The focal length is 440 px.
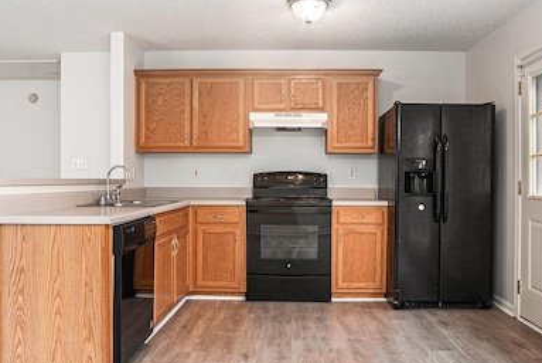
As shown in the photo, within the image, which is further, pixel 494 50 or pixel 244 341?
pixel 494 50

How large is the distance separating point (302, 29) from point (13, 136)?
431 centimetres

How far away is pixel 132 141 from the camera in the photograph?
4.43 m

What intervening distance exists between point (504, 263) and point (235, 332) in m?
2.32

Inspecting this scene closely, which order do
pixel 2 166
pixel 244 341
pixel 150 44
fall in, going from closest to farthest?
pixel 244 341 → pixel 150 44 → pixel 2 166

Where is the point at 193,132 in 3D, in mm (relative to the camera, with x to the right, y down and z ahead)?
(-766, -484, 4447)

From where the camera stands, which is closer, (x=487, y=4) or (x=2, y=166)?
(x=487, y=4)

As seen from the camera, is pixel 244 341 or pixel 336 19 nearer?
pixel 244 341

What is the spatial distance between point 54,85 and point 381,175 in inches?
174

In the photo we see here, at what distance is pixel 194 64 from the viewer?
4736 mm

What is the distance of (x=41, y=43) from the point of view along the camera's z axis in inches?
179

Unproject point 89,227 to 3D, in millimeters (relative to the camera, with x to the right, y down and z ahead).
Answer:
(-926, 237, 2316)

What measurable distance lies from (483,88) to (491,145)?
74 centimetres

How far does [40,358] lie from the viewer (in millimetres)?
2329

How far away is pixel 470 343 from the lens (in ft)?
9.48

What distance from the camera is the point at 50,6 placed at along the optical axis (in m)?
3.56

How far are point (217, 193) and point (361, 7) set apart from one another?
2.32 metres

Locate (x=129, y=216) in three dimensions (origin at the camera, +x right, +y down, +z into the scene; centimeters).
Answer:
(-79, 20, 251)

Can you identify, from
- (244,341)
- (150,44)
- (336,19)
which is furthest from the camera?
(150,44)

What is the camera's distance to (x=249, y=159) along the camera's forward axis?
4.68 meters

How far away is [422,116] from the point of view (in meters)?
3.73

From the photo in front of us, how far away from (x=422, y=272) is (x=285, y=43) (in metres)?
2.53

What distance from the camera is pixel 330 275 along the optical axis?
3999 mm
